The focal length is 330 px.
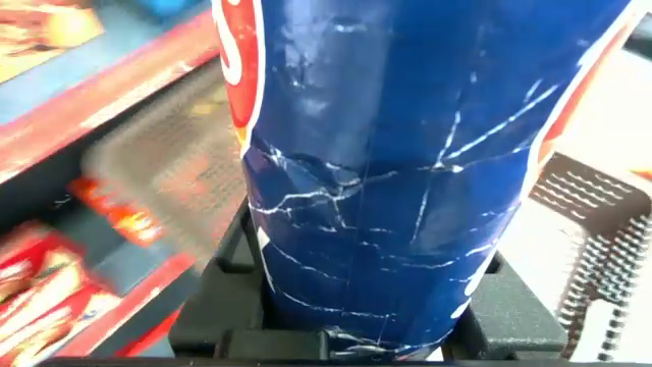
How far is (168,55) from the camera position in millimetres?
427

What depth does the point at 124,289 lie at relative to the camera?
64.8 centimetres

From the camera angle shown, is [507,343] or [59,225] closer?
[507,343]

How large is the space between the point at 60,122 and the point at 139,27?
0.514ft

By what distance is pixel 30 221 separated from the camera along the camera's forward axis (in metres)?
0.616

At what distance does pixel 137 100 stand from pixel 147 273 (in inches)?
15.52

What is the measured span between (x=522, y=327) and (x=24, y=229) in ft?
2.602

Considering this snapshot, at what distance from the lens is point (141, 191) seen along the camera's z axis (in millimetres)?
413

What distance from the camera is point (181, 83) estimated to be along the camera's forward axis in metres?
0.448

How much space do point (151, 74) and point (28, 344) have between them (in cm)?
48.6

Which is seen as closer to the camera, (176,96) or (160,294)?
(176,96)

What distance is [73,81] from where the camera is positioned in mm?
404

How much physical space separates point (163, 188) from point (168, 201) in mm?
20

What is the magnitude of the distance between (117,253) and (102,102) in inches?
15.73

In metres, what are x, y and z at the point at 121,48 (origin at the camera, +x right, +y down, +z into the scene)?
(-0.263, -0.175, 0.429)

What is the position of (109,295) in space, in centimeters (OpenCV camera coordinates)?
(-40.2, 20.9, 62.0)

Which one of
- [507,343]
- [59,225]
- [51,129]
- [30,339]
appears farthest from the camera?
[59,225]

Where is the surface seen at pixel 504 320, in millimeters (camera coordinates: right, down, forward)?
(39, 29, 71)

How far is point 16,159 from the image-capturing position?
355mm

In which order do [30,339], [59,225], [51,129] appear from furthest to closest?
[59,225] → [30,339] → [51,129]

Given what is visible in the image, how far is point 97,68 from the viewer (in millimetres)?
416

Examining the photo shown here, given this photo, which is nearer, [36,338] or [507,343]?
[507,343]

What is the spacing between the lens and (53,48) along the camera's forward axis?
1.340 ft
